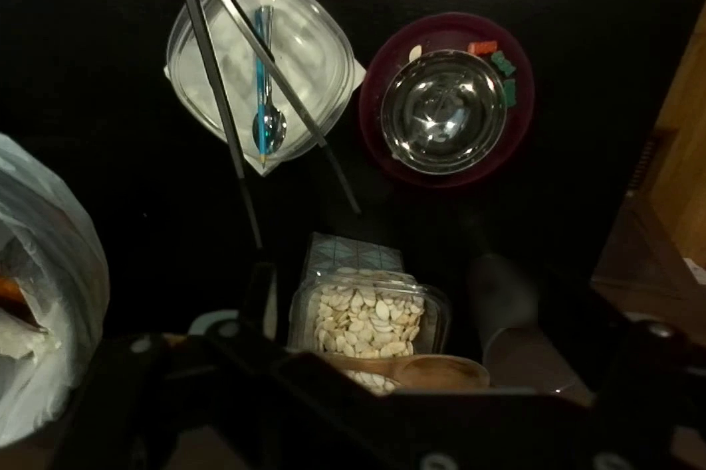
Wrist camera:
Input: The shiny silver bowl at column 443, row 109 — how wide is it in reality? Tell me briefly.
Output: I'd put it at 4.8 inches.
Input: Find the real distance, not the image one, between the shiny silver bowl at column 443, row 109 and the wooden spoon at column 425, row 371. Tell me briefly.
Output: roughly 10.3 inches
Input: distance camera the shiny silver bowl at column 443, row 109
Tell me briefly.
Output: About 19.7 inches.
Input: please estimate depth for the dark red plate at column 446, row 30
Tell me briefly.
Output: It's about 19.5 inches away.
